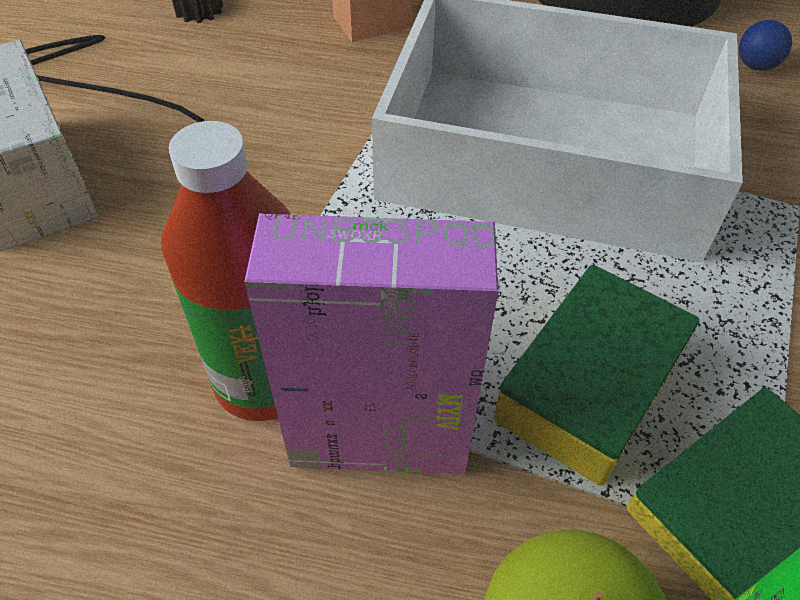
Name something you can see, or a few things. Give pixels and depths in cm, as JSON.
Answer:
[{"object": "bin", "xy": [565, 102], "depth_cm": 60.4}]

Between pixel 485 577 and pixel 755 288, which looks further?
pixel 755 288

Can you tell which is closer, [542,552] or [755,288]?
[542,552]

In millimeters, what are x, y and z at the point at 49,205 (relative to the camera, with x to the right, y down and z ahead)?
(-236, -64, 499)

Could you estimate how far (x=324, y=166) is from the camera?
562mm

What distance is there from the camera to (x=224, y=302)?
1.108 feet

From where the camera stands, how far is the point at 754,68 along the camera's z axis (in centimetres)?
63.2

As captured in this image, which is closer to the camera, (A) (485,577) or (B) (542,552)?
(B) (542,552)

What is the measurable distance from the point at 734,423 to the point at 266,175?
359 mm

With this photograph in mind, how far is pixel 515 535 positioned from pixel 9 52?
468 millimetres

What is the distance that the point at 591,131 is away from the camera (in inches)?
22.91

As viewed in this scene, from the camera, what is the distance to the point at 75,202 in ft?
1.667

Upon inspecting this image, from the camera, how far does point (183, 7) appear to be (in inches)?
26.29

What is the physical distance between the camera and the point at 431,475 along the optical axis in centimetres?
40.9

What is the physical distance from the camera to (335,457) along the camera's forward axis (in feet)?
1.300

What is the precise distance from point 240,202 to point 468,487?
199 millimetres

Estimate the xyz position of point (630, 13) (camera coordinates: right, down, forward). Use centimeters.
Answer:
(20.5, -25.5, 65.9)

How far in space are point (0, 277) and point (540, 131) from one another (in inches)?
15.90
